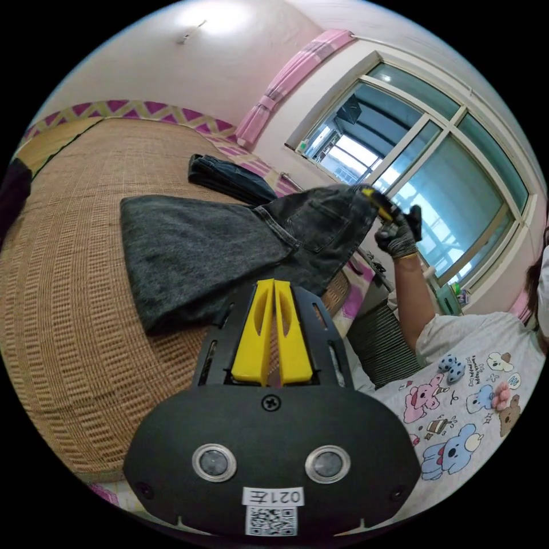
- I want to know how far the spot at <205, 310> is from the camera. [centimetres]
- 16.3 cm
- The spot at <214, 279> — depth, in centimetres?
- 18.6 cm
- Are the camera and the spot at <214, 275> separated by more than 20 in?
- No
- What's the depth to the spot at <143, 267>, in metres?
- 0.137 m
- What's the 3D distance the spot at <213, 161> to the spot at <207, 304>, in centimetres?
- 44.3 cm
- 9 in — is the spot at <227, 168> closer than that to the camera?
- No
